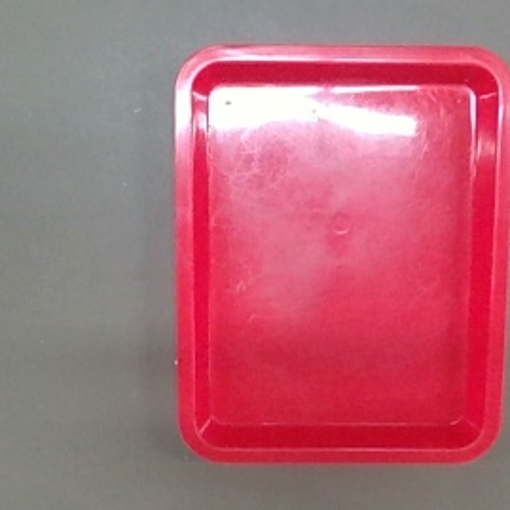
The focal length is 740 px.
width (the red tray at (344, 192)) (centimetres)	25.8
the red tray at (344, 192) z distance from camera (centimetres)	60.0
